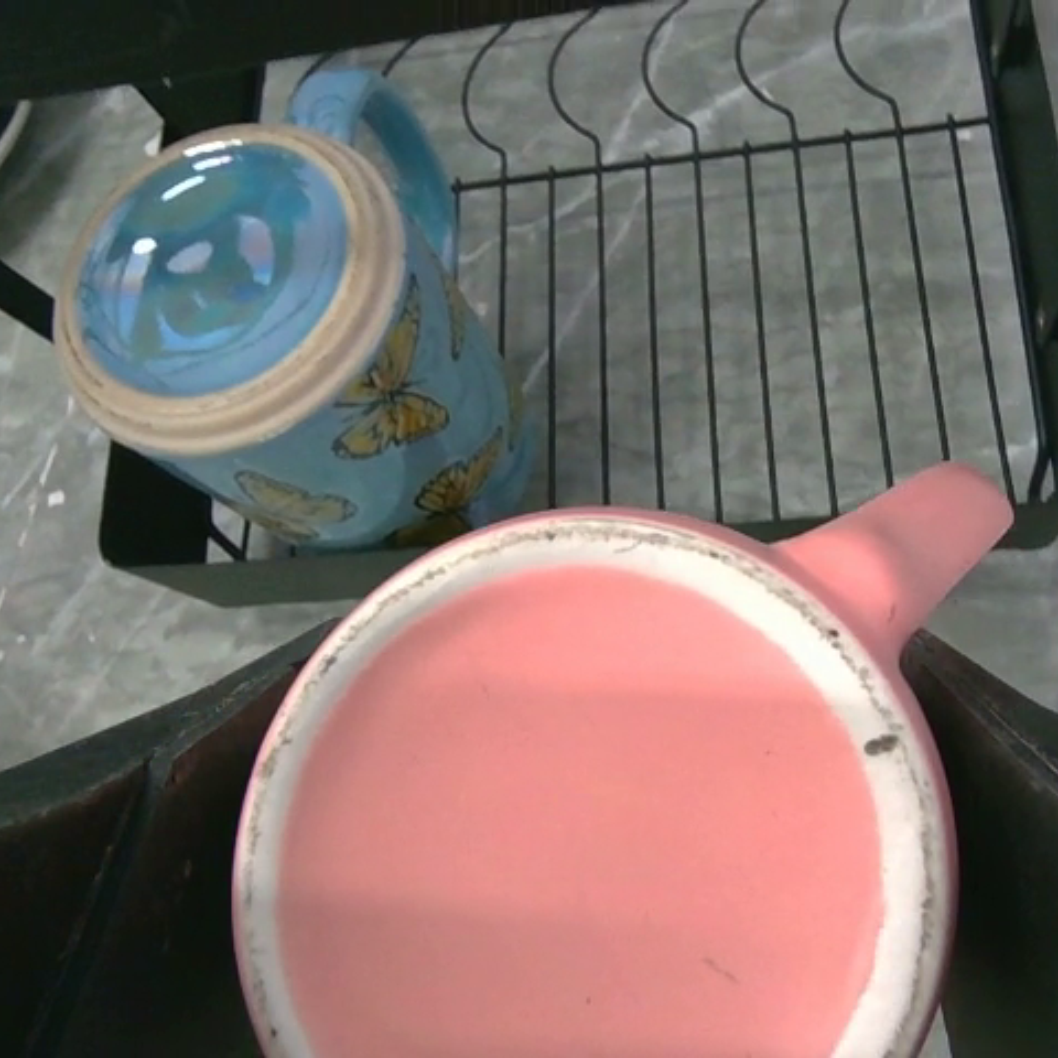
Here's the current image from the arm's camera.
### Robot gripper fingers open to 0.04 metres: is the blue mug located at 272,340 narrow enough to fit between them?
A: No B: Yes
A

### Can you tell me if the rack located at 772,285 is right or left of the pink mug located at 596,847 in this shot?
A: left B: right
B

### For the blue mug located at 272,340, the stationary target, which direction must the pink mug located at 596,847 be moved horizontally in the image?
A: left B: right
A

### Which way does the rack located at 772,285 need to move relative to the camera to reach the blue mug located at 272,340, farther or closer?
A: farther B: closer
B

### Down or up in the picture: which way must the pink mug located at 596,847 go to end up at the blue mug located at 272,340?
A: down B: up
B

